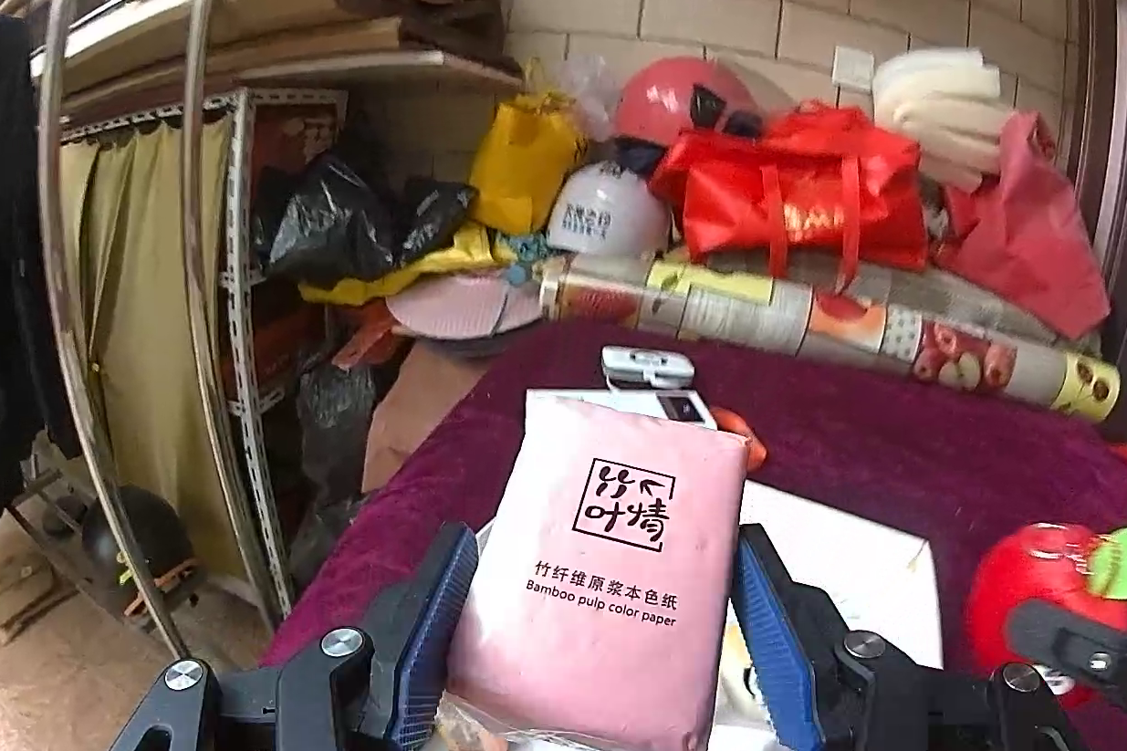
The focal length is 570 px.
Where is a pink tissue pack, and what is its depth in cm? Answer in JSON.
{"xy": [589, 634], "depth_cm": 9.0}
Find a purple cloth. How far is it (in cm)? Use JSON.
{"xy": [954, 469], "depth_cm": 48.9}
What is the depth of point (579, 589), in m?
0.095
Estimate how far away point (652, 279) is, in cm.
71.5
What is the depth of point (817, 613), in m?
0.082
